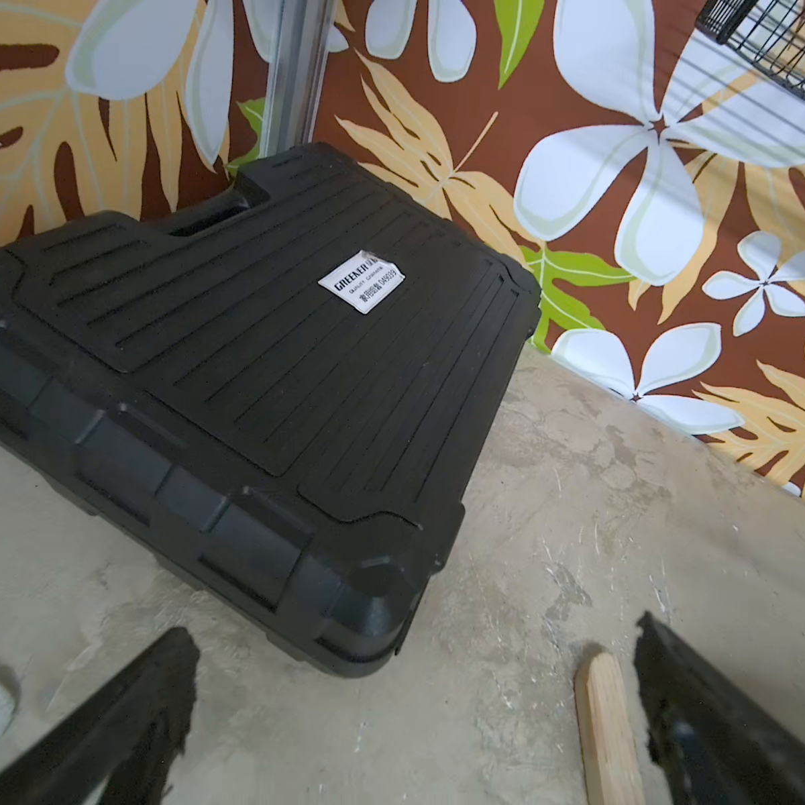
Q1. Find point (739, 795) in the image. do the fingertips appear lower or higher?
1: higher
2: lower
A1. 1

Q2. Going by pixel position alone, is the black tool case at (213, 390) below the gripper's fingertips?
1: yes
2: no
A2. 2

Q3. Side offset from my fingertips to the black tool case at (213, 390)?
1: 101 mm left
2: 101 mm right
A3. 1

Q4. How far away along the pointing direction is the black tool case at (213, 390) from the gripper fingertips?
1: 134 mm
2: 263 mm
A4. 1

